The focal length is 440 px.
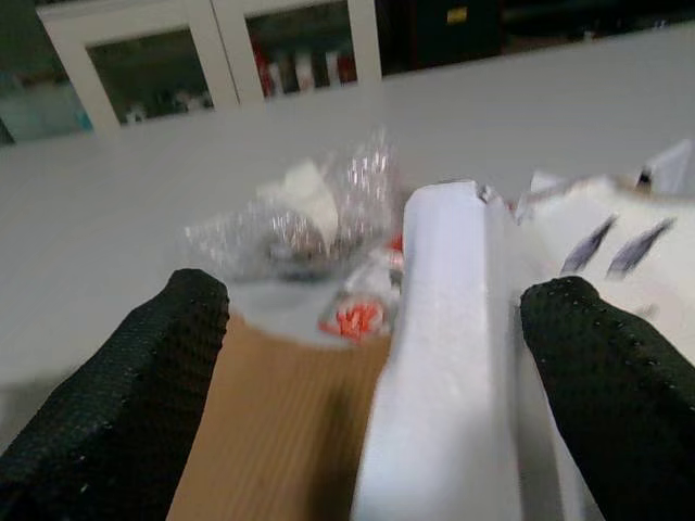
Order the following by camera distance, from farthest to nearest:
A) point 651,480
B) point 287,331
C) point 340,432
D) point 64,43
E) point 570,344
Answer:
point 64,43 → point 287,331 → point 340,432 → point 570,344 → point 651,480

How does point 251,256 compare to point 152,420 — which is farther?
point 251,256

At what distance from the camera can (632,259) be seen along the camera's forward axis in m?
0.153

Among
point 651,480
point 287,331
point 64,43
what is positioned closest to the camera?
point 651,480

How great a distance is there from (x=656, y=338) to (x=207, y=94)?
117.5cm

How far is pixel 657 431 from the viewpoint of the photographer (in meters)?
0.062

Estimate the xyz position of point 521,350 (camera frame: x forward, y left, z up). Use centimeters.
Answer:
(10.3, -4.2, -2.2)

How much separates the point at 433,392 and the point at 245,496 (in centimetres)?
9.7

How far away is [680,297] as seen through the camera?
0.444 feet

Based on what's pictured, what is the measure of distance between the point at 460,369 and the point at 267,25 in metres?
1.075

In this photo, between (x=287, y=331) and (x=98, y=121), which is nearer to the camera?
(x=287, y=331)

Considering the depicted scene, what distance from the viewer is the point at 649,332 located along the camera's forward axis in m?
0.073

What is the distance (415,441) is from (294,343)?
0.130 m

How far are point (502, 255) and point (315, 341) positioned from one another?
121 mm

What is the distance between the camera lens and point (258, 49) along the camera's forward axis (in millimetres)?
1025

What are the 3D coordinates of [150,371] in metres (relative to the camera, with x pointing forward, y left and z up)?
(0.066, 0.029, -0.017)

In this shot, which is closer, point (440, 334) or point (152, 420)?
point (152, 420)

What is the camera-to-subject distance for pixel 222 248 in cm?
26.6

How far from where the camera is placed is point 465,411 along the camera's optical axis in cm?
8.4

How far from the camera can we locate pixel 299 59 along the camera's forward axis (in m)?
1.061

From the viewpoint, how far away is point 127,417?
2.37 inches

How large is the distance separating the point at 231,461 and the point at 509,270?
0.120 metres

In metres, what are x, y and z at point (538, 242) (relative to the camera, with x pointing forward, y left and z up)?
(0.178, -0.079, 0.005)
